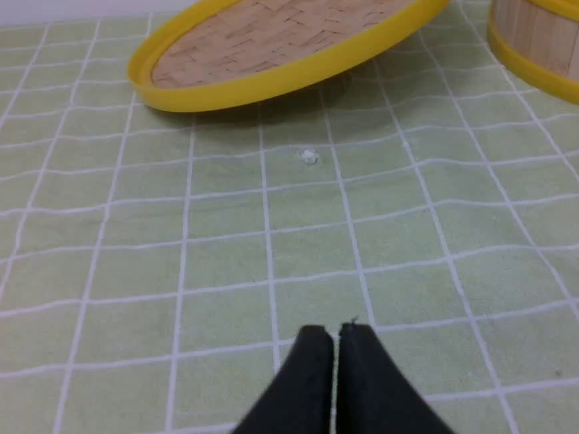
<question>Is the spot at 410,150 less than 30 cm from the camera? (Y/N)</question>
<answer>N</answer>
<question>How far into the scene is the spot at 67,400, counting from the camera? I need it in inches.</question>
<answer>10.9 in</answer>
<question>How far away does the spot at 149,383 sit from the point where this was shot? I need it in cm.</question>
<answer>27.8 cm</answer>
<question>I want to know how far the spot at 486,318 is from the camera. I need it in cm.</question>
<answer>28.7 cm</answer>
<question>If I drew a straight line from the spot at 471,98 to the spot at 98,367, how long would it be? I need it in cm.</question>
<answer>30.9 cm</answer>
